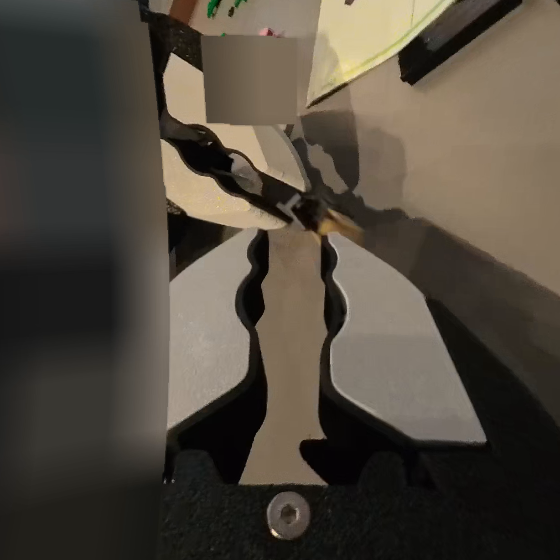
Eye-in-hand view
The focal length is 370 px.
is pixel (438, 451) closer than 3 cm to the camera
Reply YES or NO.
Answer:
NO
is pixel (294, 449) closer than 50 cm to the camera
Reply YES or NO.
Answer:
YES
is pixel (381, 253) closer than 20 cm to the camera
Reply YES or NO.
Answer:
YES
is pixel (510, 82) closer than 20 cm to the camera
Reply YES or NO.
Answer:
YES
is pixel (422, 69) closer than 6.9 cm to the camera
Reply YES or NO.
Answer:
NO
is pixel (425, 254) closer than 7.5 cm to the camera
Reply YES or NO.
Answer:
NO
